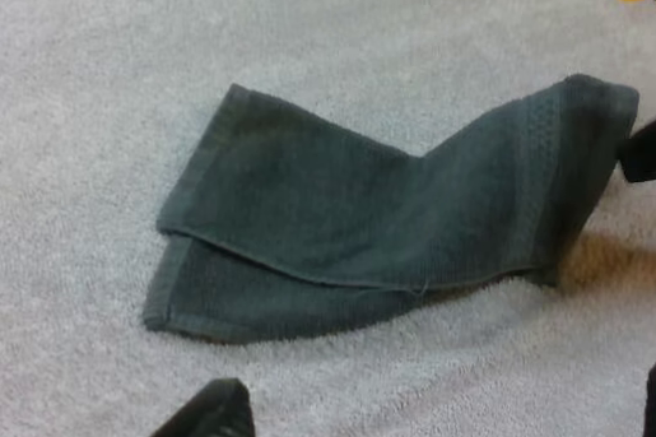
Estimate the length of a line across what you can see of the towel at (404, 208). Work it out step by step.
Actual size ≈ 25.5 cm
Edge pixels: (159, 216), (596, 203)
Apparent size = √((596 − 159)² + (216 − 203)²) = 437 px
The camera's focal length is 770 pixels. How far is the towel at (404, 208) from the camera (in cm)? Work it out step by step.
Distance = focal length × actual size / apparent size = 770 × 25.5 / 437 = 44.9 cm
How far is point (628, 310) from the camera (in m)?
0.491
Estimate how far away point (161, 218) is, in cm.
43.2
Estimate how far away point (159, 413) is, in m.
0.367
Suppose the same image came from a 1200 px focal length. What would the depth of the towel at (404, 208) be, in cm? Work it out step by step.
Distance = focal length × actual size / apparent size = 1200 × 25.5 / 437 = 70.0 cm
